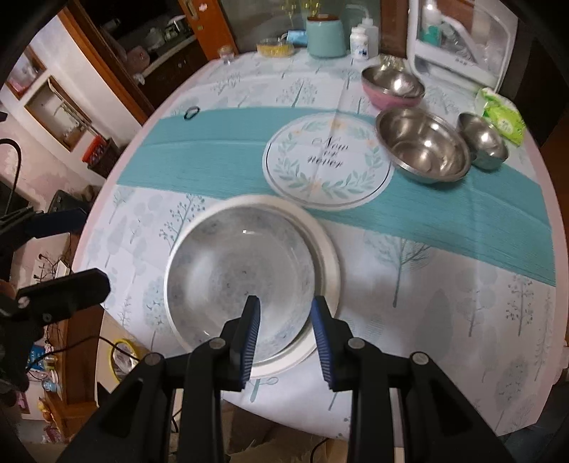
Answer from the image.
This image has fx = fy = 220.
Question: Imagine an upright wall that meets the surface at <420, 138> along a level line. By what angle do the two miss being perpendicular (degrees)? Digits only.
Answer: 46

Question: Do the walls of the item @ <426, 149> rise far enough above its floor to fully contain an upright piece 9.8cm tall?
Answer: Nope

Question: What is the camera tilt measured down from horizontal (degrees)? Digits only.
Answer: 64

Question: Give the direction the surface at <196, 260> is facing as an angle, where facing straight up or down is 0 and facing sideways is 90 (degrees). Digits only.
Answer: 30

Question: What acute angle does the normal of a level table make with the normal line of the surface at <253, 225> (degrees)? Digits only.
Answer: 43

